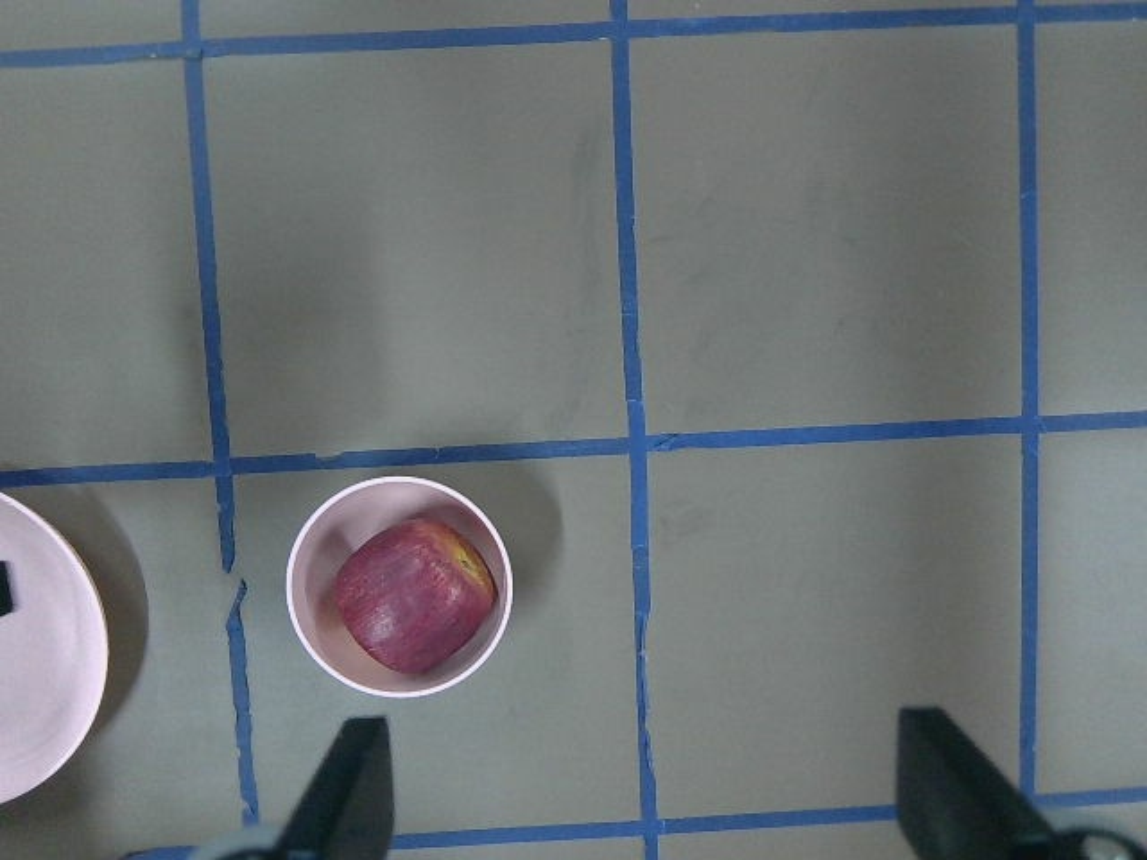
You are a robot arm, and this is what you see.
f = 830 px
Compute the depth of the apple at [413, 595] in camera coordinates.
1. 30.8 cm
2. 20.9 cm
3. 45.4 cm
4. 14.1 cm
3
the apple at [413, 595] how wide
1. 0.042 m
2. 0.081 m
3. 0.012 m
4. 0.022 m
2
